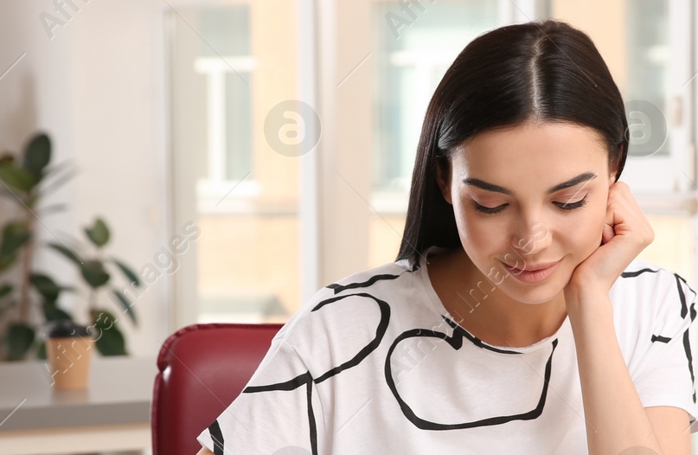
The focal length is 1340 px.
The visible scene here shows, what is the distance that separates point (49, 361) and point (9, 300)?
14.8 feet

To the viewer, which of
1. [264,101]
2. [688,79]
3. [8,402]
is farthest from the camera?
[264,101]

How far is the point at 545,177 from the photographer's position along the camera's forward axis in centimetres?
137

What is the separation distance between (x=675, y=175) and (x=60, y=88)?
3.94 meters

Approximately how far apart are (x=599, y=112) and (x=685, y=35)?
7.24 feet

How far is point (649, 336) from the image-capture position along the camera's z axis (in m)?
1.56

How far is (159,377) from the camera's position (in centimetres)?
164

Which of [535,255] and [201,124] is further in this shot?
[201,124]

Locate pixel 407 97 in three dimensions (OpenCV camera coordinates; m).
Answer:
(0.22, -0.49, 5.08)

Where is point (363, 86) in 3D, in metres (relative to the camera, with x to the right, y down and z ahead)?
(0.06, -0.52, 5.01)

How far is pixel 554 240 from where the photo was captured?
1412 millimetres

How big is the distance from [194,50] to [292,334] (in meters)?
5.36

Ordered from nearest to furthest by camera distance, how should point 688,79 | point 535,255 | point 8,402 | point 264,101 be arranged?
point 535,255, point 8,402, point 688,79, point 264,101

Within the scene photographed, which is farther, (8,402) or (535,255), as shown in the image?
(8,402)

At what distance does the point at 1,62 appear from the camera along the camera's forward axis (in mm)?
7360

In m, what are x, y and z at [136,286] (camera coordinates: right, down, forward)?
(-1.03, 0.29, 6.63)

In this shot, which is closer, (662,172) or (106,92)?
(662,172)

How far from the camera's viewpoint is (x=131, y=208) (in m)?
6.86

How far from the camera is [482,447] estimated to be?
1.48 meters

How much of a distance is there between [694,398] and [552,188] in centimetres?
35

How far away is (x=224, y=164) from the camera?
6556mm

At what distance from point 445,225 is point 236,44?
4.92 m

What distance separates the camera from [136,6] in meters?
6.84
